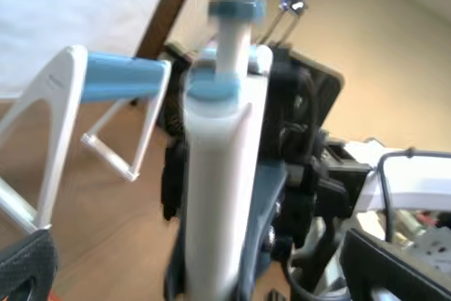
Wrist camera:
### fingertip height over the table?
The drop is 0.335 metres.

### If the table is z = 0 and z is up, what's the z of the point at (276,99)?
Its height is 0.383 metres.

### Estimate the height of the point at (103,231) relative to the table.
It's 0.000 metres up.

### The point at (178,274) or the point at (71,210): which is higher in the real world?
It's the point at (178,274).

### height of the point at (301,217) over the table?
It's 0.334 metres up.

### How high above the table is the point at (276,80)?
Its height is 0.391 metres.

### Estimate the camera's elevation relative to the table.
It's 0.394 metres up.

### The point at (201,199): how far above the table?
It's 0.345 metres up.

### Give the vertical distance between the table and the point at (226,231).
It's 0.339 metres up.

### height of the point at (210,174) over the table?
It's 0.355 metres up.

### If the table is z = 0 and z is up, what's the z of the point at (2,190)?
Its height is 0.016 metres.

